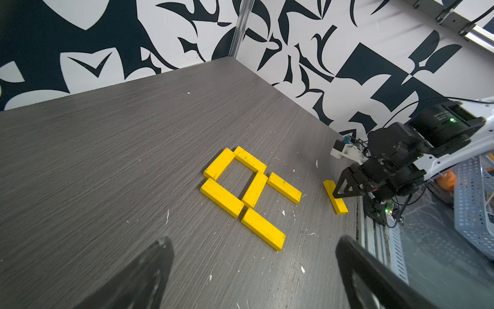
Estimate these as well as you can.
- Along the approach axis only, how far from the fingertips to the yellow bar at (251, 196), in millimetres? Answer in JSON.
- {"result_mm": 225}
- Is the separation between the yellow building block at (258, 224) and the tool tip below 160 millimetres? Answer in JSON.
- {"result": false}
